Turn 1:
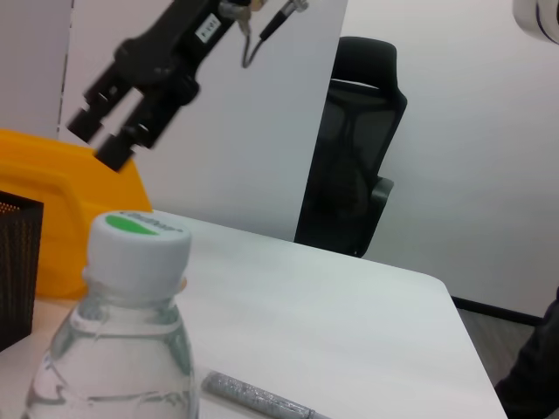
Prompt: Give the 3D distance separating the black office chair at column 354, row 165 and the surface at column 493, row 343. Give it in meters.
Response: Roughly 1.13 metres.

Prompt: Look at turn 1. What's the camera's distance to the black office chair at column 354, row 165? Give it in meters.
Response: 2.25 metres or so.

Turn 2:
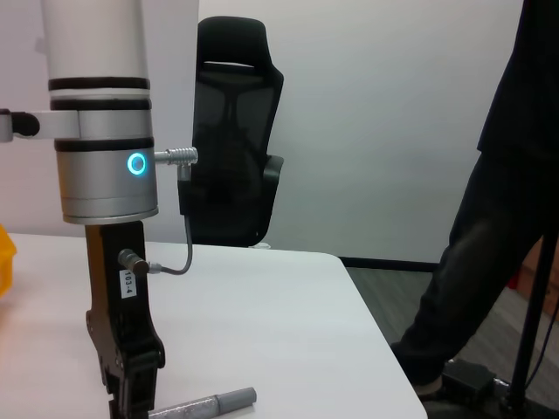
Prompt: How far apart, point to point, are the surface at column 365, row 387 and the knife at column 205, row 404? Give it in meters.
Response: ~0.14 metres

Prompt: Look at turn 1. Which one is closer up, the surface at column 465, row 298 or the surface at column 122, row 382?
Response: It's the surface at column 122, row 382.

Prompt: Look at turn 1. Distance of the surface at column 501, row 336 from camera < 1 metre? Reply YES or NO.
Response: NO.

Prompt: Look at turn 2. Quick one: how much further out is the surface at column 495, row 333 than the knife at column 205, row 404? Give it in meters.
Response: Around 2.03 metres, I think.

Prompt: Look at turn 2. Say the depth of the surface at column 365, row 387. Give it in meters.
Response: That's 0.45 metres.

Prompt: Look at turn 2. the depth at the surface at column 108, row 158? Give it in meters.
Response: I'd estimate 0.32 metres.

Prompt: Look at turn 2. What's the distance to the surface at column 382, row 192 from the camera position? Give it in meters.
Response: The surface at column 382, row 192 sits about 2.81 metres away.

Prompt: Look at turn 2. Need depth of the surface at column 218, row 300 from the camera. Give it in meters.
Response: 0.59 metres.

